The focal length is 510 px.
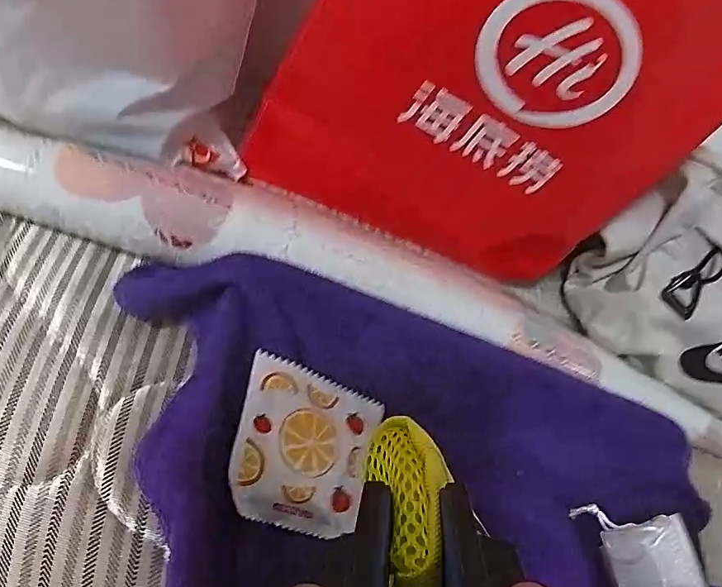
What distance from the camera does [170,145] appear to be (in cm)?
23.1

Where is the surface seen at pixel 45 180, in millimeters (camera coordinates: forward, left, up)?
(185, 136, 53)

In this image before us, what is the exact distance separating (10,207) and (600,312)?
38.6 cm

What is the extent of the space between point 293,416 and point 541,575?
0.518 feet

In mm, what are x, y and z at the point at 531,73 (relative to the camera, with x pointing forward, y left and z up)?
(231, -82, 114)

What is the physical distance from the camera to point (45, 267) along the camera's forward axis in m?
0.197

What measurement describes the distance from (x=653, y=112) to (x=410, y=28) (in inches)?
5.52

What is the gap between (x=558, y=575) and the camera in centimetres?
22.7

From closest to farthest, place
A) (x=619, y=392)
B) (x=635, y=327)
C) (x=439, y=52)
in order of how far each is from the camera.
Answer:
1. (x=439, y=52)
2. (x=619, y=392)
3. (x=635, y=327)

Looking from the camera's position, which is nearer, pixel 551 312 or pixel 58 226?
pixel 58 226

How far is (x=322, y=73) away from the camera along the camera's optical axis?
243 millimetres

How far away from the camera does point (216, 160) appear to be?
0.878 feet

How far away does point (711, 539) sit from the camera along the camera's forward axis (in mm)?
338

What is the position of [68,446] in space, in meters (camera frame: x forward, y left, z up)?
(0.163, 0.112, -0.053)

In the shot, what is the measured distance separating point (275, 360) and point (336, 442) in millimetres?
42

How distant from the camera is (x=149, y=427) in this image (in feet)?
0.602

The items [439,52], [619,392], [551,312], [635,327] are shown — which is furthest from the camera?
[551,312]

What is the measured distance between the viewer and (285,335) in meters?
0.205

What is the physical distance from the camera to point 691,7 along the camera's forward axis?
0.186m

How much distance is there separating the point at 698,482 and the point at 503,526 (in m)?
0.289

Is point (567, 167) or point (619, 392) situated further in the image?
point (619, 392)

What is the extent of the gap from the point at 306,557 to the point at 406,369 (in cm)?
10.0
